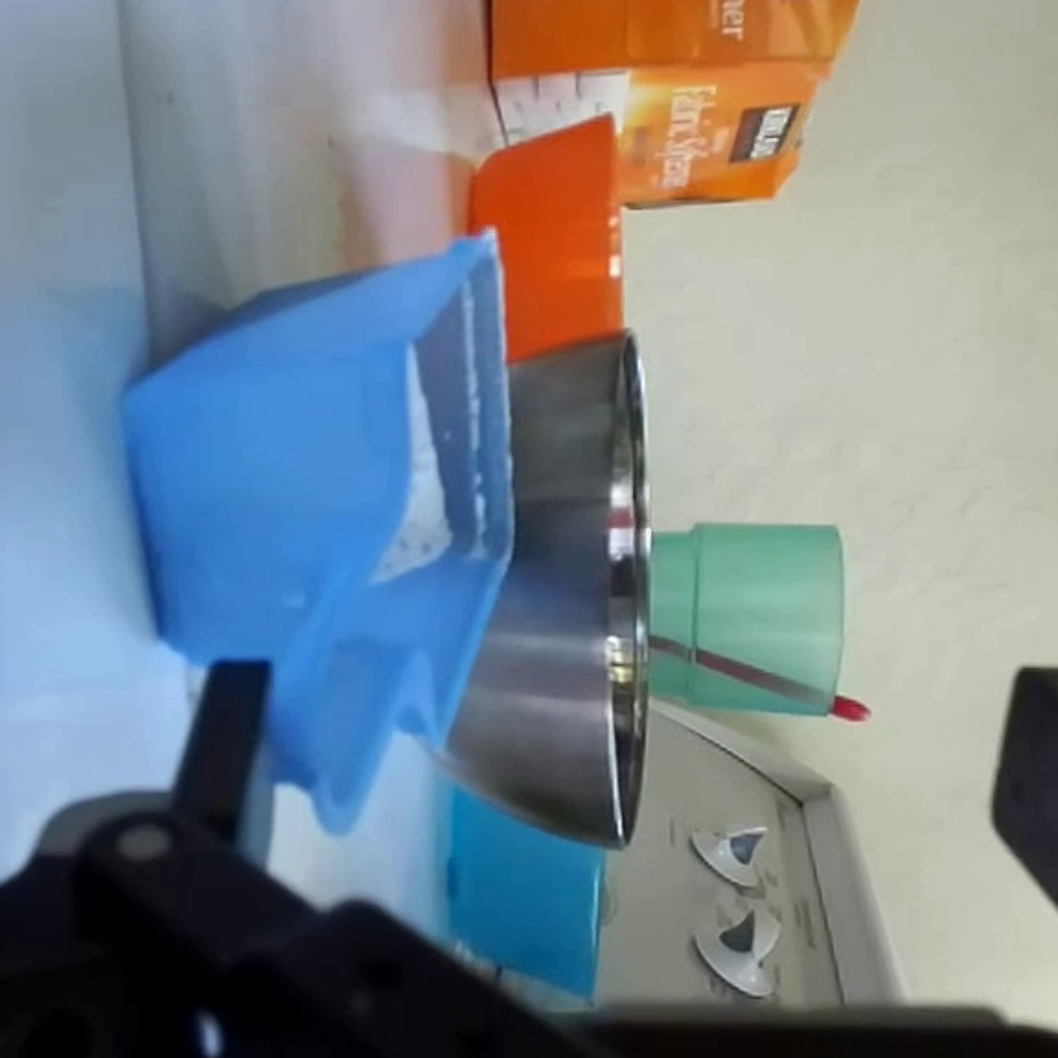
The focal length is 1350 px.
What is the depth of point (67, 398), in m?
0.176
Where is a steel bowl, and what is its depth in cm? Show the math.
Location: (547, 744)
Endpoints: (535, 824), (608, 339)
Size in the image = √((608 − 535)² + (824 − 339)²) = 490 px
Actual size ≈ 10.7 cm
Distance = focal length × actual size ÷ size in the image = 1350 × 10.7 ÷ 490 = 29.5 cm
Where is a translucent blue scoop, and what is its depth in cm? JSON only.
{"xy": [317, 431], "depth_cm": 18.1}
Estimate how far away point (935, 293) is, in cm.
78.3
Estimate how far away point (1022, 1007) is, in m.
0.875
